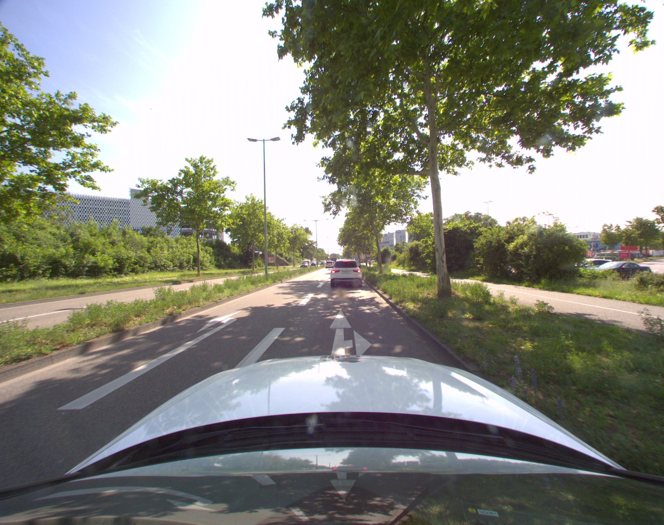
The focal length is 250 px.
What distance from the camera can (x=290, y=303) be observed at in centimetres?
905

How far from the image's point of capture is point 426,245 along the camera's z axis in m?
26.9

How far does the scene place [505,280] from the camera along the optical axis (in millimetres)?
15576

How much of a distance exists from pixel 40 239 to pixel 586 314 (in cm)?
3694

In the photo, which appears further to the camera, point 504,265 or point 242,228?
point 242,228

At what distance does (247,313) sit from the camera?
24.1 ft

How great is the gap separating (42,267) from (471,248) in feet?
121

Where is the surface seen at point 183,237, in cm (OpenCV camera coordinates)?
(-3146, -470, 5104)

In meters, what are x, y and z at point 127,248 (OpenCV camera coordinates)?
(-27.23, -1.56, 32.44)

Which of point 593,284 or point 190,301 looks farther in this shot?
point 593,284

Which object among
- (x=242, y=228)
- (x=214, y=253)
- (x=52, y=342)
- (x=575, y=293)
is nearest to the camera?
(x=52, y=342)

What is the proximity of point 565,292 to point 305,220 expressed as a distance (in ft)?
150

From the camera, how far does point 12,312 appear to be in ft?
27.8

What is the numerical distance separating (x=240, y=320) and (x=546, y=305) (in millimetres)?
8944

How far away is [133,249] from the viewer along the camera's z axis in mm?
32855

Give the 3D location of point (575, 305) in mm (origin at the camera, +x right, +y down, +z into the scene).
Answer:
(7282, 1342, 7573)

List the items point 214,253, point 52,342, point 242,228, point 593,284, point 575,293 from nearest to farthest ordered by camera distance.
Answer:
point 52,342, point 575,293, point 593,284, point 242,228, point 214,253

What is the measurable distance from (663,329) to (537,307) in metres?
2.10

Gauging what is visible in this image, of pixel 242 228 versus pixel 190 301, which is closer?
pixel 190 301

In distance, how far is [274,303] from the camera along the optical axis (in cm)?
914

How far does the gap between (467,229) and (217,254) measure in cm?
5117

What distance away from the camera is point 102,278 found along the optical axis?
2080 cm

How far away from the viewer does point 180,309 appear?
715 centimetres
